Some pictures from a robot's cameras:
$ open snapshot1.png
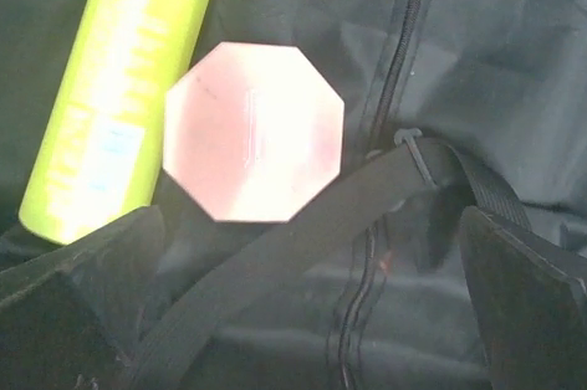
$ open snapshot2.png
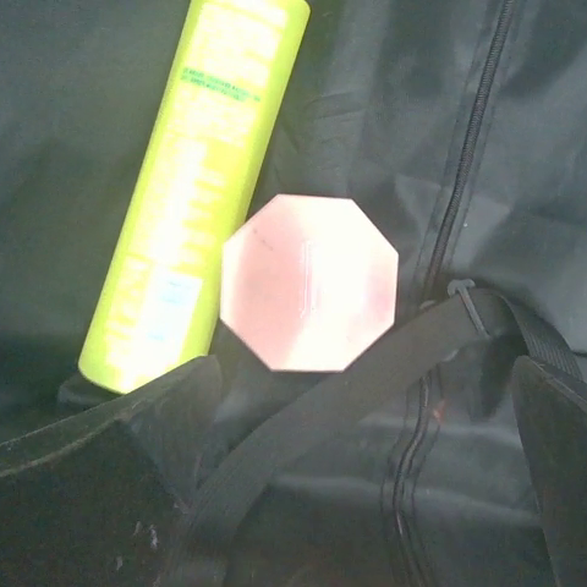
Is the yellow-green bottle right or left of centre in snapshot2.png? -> left
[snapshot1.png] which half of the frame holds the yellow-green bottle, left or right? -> left
